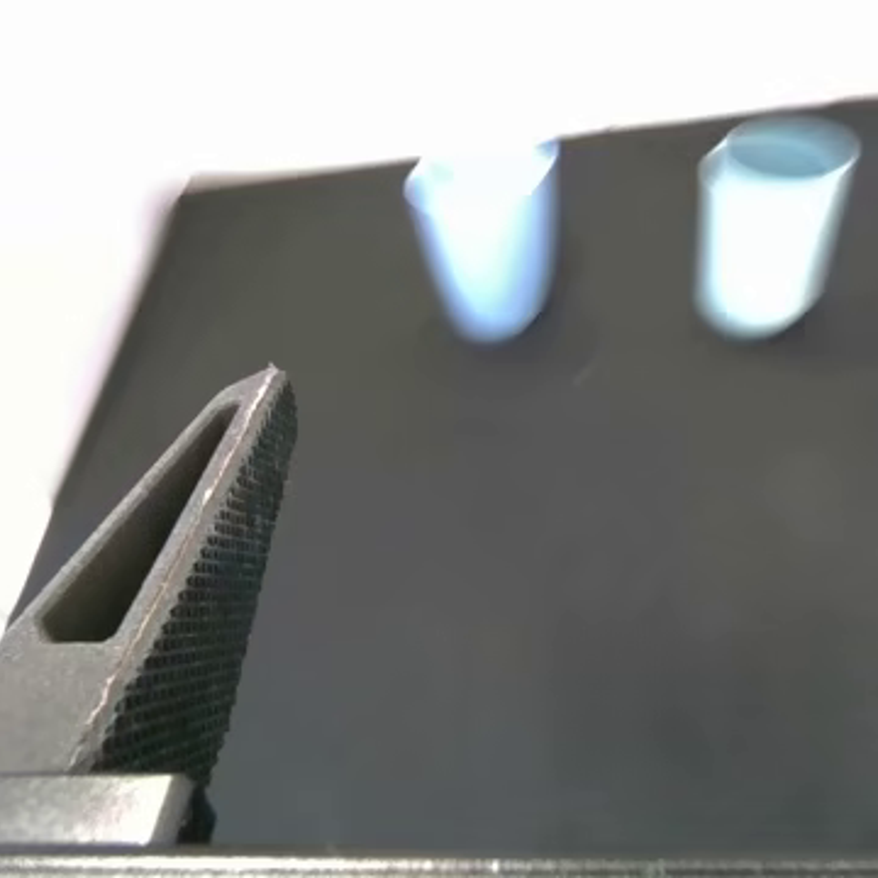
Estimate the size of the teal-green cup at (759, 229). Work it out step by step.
True size: about 13.3 cm
Edges: (730, 335), (791, 117)
Apparent size = sqrt((791 - 730)^2 + (335 - 117)^2) = 226 px
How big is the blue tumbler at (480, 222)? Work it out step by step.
True size: about 12.0 cm
Edges: (480, 149), (480, 342)
Apparent size = 342 - 149 = 193 px
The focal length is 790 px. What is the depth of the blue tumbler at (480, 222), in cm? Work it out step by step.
Distance from the camera = focal length * true size / apparent size = 790 * 12.0 / 193 = 49.1 cm
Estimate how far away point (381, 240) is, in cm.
62.8
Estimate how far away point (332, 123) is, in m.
0.689
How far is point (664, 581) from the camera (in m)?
0.378
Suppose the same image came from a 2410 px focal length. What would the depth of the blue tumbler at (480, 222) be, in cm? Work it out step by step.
Distance from the camera = focal length * true size / apparent size = 2410 * 12.0 / 193 = 149.8 cm
